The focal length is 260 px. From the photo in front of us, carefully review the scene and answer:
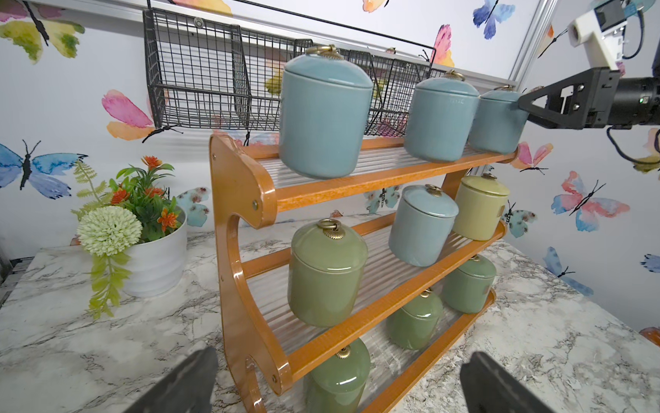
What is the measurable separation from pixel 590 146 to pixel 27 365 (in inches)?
45.60

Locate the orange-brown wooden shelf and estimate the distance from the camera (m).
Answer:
(242,185), 0.189 m

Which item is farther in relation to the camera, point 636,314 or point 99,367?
point 636,314

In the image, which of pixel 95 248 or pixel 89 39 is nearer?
pixel 95 248

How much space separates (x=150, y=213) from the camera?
0.414 meters

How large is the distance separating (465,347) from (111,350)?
1.802 feet

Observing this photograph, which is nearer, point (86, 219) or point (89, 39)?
point (86, 219)

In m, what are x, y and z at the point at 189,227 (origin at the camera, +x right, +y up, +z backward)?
(-0.311, -0.046, -0.590)

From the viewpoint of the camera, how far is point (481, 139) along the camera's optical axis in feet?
1.346

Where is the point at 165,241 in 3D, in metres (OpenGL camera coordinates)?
(-0.246, -0.049, -0.398)

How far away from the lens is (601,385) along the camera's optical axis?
0.426 meters

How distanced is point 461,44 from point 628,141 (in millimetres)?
449

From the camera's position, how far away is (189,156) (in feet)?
1.706

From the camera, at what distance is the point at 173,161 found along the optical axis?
20.16 inches

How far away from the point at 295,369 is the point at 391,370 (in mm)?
238

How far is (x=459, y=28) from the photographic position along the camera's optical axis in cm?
67.1

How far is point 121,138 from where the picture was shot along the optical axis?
463 millimetres

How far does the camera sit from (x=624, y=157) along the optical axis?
60.8 centimetres
